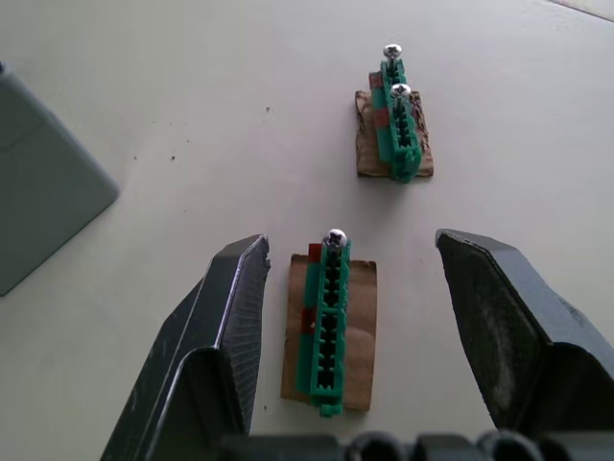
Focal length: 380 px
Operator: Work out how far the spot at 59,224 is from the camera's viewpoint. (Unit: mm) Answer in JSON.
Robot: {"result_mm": 124}
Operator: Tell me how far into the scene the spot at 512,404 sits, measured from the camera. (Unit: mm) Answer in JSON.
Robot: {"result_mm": 66}
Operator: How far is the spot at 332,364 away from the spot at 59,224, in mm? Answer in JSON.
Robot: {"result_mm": 101}
